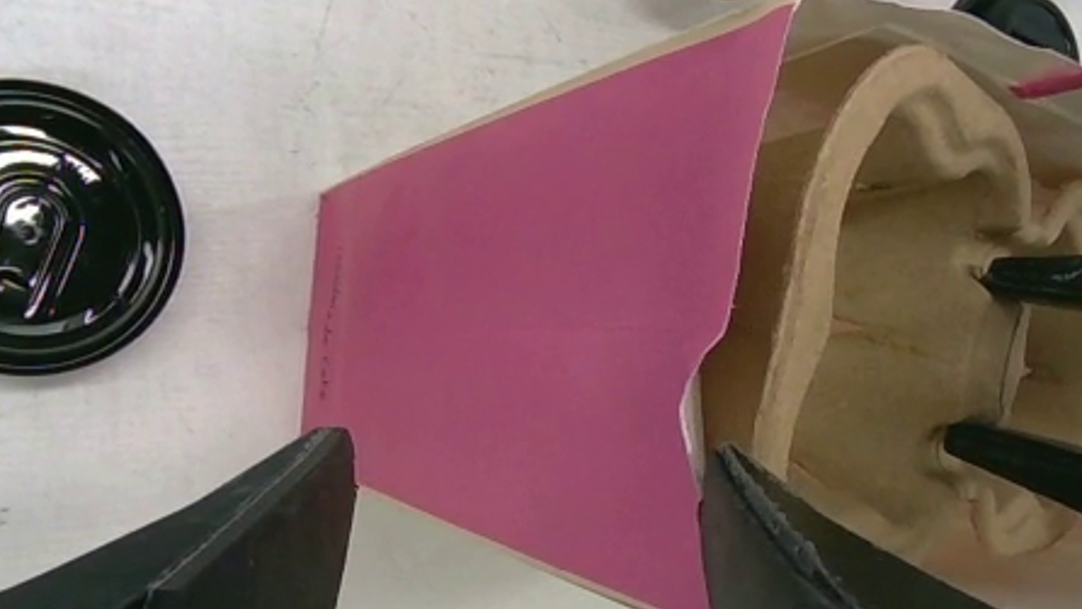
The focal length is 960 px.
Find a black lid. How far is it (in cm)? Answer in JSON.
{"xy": [18, 217], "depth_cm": 29.7}
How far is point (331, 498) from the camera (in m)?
0.14
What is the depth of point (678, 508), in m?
0.15
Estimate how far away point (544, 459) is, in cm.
18.5
